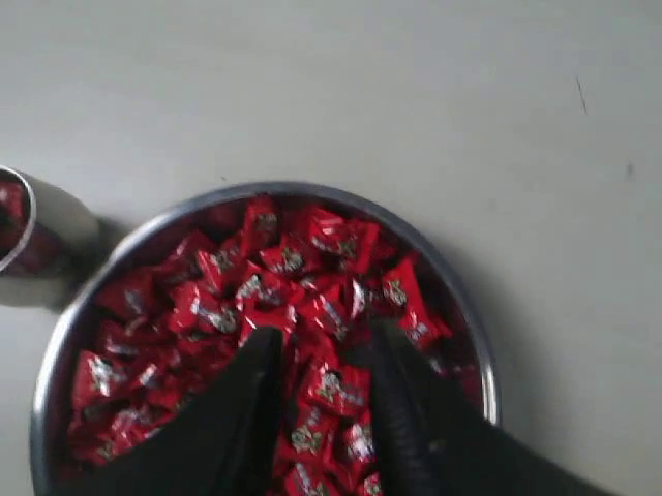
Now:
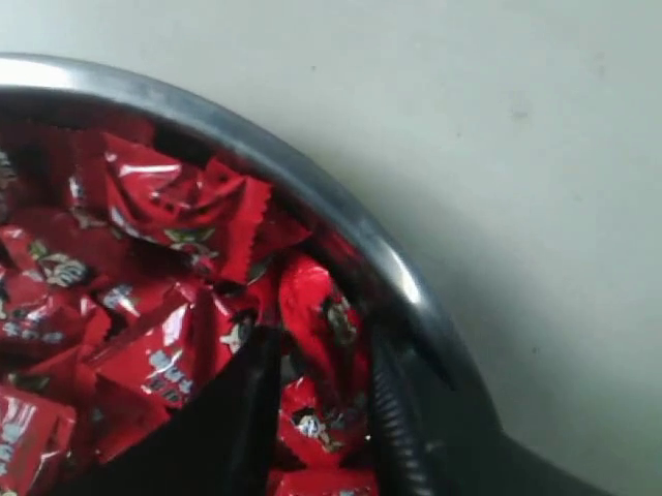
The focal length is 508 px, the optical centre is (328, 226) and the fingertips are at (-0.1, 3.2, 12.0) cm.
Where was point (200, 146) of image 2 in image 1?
[350, 211]
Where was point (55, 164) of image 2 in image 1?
[290, 223]
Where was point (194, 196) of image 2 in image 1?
[348, 230]
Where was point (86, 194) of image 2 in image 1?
[301, 233]
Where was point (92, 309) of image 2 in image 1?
[296, 288]
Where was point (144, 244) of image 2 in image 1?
[325, 254]
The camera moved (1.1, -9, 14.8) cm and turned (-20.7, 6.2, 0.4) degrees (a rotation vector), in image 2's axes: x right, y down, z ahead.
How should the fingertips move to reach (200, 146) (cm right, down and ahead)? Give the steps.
Same point in image 1: (350, 211)
Lens distortion: small
Corrected for the turn = (350, 211) rotated by (20.7, -6.2, -0.4) degrees = (293, 16)
Parallax in y = 16 - 146 = -130 px
Pixels from centre = 16 - 226 = -210 px
Depth = (focal length * move down - pixels from centre * move ahead) / parallax = (508 * (-9) - (-210) * 14.8) / (-130) = (-4572 - (-3108)) / (-130) = -1464 / (-130) = 11.3 cm
Right of the camera = (x - centre x) * depth / focal length = (200 - 328) * 11.3 / 508 = -2.8 cm
Down from the camera = (y - centre y) * depth / focal length = (146 - 226) * 11.3 / 508 = -1.8 cm
From the fingertips = (right, down, depth) - fingertips = (-2.8, -1.8, 11.3) - (-0.1, 3.2, 12.0) = (-2.7, -5.0, -0.7) cm
Would the fingertips close on that exact spot? no
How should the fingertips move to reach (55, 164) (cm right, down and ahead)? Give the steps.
Same point in image 1: (290, 223)
Lens distortion: small
Corrected for the turn = (290, 223) rotated by (20.7, -6.2, -0.4) degrees = (228, 29)
Parallax in x = 228 - 55 = 173 px
Pixels from centre = 228 - 328 = -100 px
Depth = (focal length * move right - pixels from centre * move ahead) / parallax = (508 * 1.1 - (-100) * 14.8) / 173 = (558.8 - (-1480)) / 173 = 2038.8 / 173 = 11.8 cm
Right of the camera = (x - centre x) * depth / focal length = (55 - 328) * 11.8 / 508 = -6.3 cm
Down from the camera = (y - centre y) * depth / focal length = (164 - 226) * 11.8 / 508 = -1.4 cm
From the fingertips = (right, down, depth) - fingertips = (-6.3, -1.4, 11.8) - (-0.1, 3.2, 12.0) = (-6.2, -4.6, -0.2) cm
Would the fingertips close on that exact spot? no
